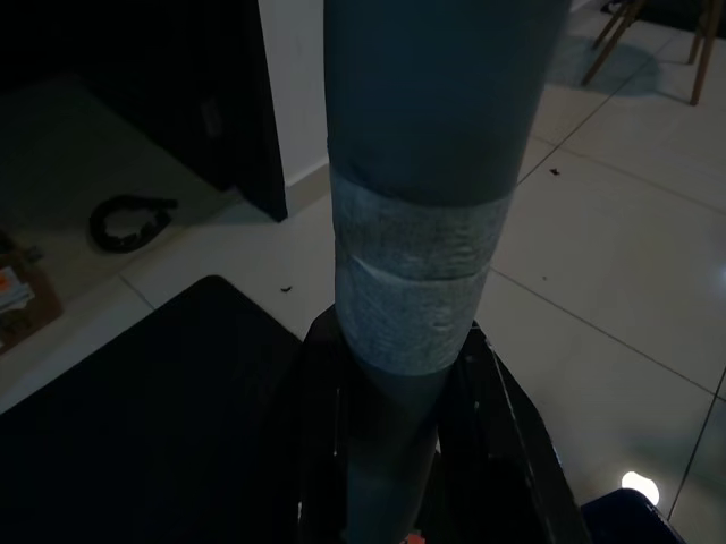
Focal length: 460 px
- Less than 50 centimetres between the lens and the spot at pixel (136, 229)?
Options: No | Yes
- No
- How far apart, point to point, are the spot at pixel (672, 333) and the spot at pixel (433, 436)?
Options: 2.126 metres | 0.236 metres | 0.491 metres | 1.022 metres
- 1.022 metres
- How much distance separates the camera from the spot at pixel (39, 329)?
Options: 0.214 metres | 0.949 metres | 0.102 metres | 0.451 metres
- 0.949 metres
